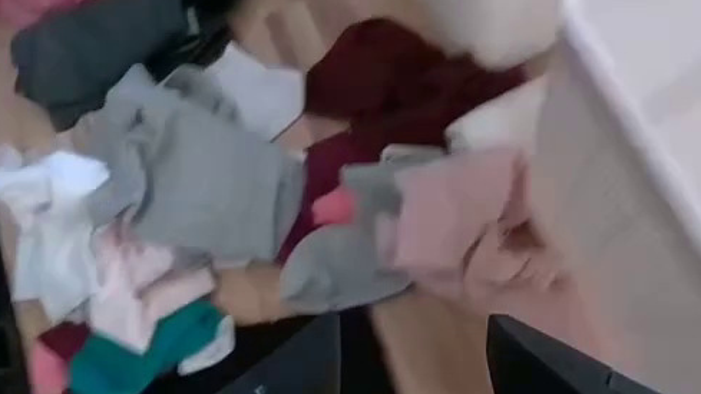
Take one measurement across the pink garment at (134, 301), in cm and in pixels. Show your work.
Real span ≈ 8.3 cm
Edges: (114, 340), (162, 248)
Span in pixels = √((162 − 114)² + (340 − 248)²) = 104 px
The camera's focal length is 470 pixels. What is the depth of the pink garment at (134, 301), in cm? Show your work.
Depth = focal length × real span ÷ span in pixels = 470 × 8.3 ÷ 104 = 37.5 cm
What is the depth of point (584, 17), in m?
0.172
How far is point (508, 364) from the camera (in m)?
0.092
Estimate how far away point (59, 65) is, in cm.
45.2
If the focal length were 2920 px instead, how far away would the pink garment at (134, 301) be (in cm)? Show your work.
Depth = focal length × real span ÷ span in pixels = 2920 × 8.3 ÷ 104 = 233.0 cm
